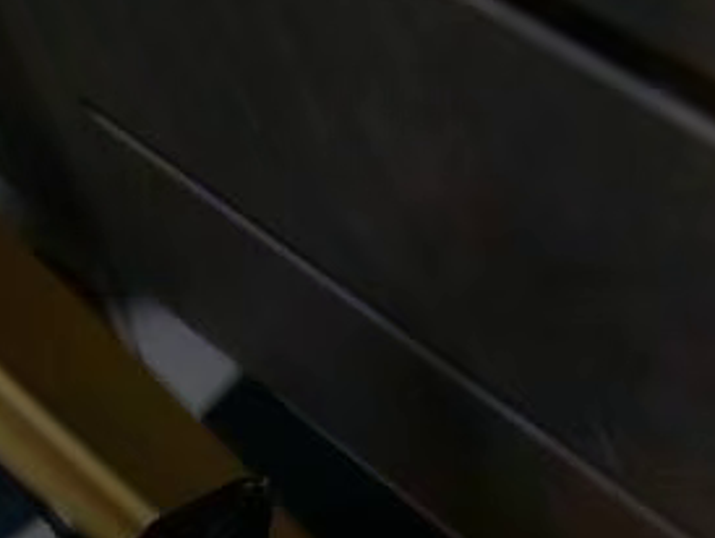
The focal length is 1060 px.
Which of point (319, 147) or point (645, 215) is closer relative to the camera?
point (645, 215)

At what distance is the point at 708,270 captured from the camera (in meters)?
0.329

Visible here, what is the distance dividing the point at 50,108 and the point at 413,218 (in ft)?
1.217

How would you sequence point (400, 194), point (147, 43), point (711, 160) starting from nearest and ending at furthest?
point (711, 160) → point (400, 194) → point (147, 43)

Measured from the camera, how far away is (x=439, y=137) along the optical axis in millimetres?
396

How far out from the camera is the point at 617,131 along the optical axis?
1.047ft

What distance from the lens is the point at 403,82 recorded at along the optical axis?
0.390 metres

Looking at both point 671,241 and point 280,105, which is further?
point 280,105

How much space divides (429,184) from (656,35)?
156mm

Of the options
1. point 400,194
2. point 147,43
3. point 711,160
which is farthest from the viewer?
point 147,43

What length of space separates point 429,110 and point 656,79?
0.371 feet

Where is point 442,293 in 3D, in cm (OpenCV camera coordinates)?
(4.0, 1.2, 49.2)

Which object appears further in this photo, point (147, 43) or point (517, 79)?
point (147, 43)

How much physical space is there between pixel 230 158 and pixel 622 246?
10.47 inches

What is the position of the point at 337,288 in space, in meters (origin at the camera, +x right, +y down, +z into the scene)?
(-0.010, 0.012, 0.588)

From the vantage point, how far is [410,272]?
0.501 m

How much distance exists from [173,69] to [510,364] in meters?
0.219

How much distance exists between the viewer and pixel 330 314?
0.631m

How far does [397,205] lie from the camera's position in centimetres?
46.1

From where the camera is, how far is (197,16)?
0.477 m

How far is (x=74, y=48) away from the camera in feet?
2.048

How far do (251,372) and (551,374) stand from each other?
0.447 metres

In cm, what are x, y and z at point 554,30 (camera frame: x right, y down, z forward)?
(5.8, -7.0, 31.0)
